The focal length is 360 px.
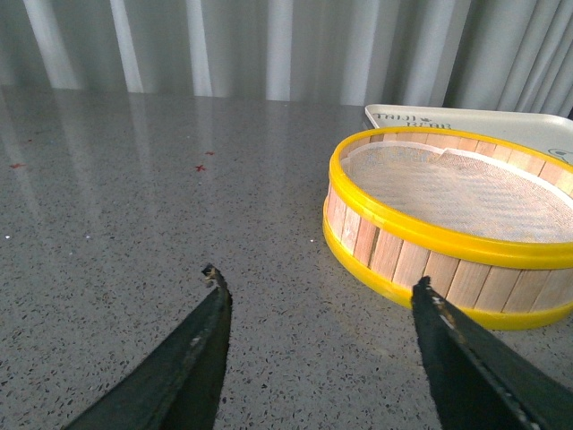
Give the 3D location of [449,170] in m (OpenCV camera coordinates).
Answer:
(0.176, -0.054, 0.384)

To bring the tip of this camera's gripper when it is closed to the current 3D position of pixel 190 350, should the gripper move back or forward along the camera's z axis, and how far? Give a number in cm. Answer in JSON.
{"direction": "back", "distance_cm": 3.0}

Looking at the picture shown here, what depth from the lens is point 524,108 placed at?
71.2cm

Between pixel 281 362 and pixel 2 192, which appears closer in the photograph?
pixel 281 362

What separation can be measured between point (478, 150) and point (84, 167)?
444 millimetres

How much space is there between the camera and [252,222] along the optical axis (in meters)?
0.331

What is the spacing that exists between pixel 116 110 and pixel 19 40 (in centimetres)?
27.2

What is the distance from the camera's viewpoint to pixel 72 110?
0.604 m

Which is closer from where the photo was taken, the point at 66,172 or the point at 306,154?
the point at 66,172

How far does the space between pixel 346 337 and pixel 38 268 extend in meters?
0.230

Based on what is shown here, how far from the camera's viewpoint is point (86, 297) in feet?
0.795

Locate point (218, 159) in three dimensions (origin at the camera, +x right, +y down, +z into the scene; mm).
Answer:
(-86, -76, 451)

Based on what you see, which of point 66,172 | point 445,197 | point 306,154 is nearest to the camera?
point 445,197

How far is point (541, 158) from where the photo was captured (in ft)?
1.103

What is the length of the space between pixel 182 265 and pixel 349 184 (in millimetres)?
141

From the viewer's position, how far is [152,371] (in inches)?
2.63

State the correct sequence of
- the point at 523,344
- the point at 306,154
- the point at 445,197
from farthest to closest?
the point at 306,154, the point at 445,197, the point at 523,344

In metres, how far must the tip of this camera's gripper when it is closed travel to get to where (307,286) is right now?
0.164

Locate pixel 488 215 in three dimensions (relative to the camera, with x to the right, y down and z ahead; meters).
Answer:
(0.175, -0.004, 0.307)

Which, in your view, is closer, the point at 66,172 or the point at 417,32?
the point at 66,172

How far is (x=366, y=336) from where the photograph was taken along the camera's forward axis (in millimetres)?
227

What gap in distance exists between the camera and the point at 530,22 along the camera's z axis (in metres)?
0.622

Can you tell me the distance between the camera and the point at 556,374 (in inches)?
8.33

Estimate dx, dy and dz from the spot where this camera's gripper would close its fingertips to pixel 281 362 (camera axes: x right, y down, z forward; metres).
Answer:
(-0.012, 0.061, 0.106)

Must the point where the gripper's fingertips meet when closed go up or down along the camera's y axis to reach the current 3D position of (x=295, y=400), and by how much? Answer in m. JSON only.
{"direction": "down", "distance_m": 0.074}

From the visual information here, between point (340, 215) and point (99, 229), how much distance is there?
0.208m

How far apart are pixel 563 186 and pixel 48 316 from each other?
422 millimetres
